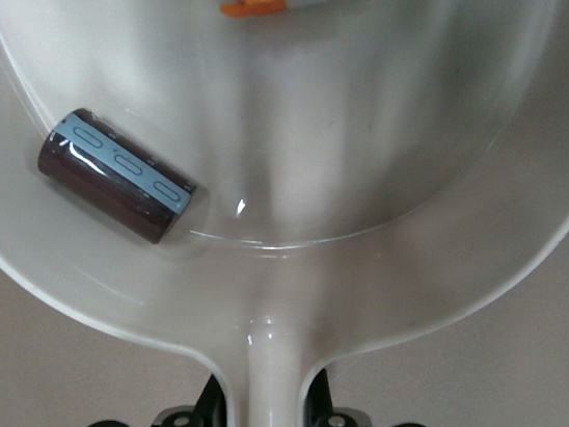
<question>Let's figure out how wide the dark purplish block located at column 116, row 176 is. In inches, please. No need to be exact. Say it as you would aloud.</question>
<answer>One inch.</answer>
<question>I'd like the distance from the camera to the dark purplish block located at column 116, row 176. In inches, please. No need to be exact. Say it as you would aloud.</question>
<answer>Six inches.</answer>
